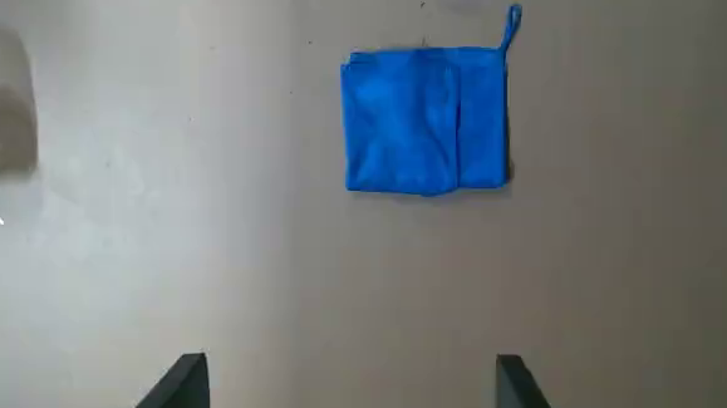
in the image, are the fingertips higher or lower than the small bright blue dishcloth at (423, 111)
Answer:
lower
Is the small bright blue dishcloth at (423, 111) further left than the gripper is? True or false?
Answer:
false
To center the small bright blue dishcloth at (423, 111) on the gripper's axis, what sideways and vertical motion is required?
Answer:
right 2.0 inches, up 3.7 inches
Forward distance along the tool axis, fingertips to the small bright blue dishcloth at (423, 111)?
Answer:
14.2 inches
